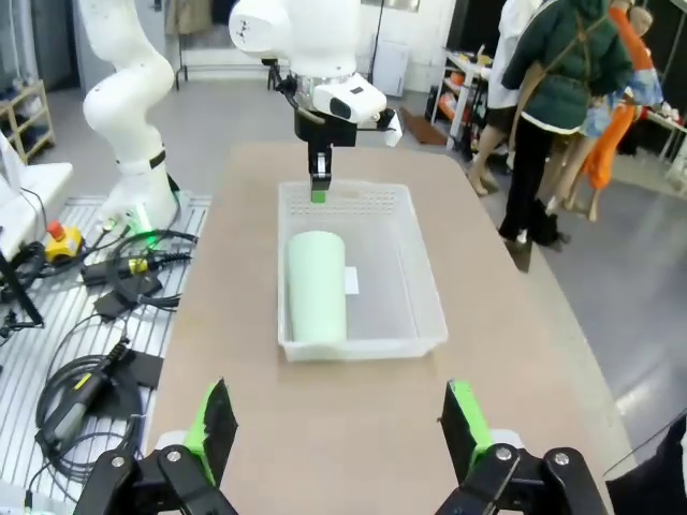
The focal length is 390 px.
- Could you estimate how far the cup at pixel 317,284 is from the camera?
a) 1.59 m
b) 0.27 m
c) 0.88 m
d) 0.49 m
- d) 0.49 m
- Could you estimate how far the basket at pixel 421,290 is from the camera?
a) 0.56 m
b) 0.33 m
- a) 0.56 m
- Could you estimate how far the spot at pixel 469,477 is from the camera?
a) 0.08 m
b) 0.05 m
- a) 0.08 m
